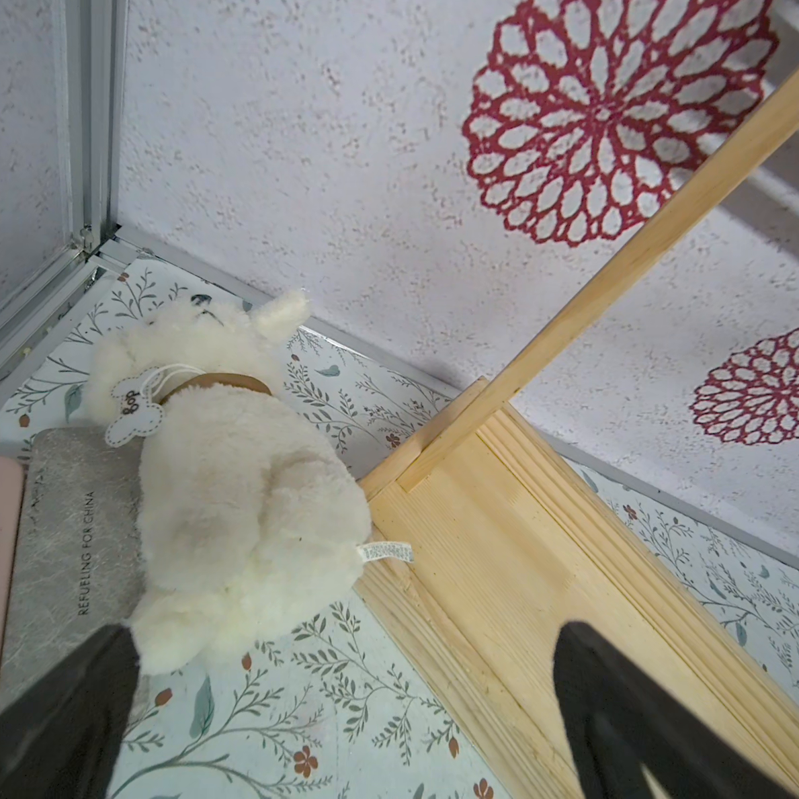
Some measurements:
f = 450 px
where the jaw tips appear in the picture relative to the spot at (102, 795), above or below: above
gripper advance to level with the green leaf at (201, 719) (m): 0.090
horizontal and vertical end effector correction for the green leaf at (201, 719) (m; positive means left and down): [0.089, 0.186]
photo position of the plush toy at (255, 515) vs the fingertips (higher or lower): higher
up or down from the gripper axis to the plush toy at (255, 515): down
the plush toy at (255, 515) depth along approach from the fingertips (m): 0.108
